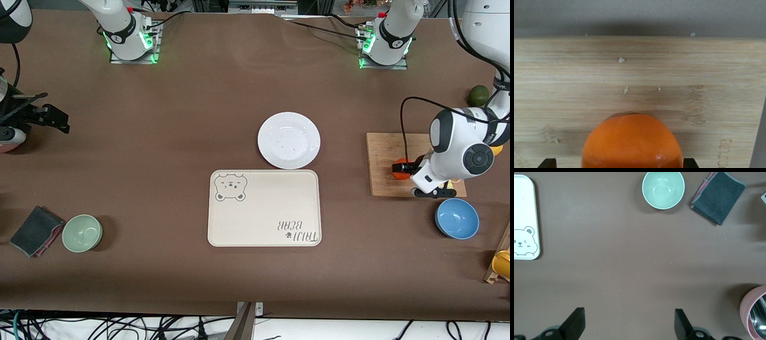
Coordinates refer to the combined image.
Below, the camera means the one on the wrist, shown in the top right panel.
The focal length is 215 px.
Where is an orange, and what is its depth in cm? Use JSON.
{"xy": [632, 160], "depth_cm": 13.2}
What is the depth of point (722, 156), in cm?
19.0
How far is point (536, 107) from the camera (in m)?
0.176
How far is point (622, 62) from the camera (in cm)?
16.1
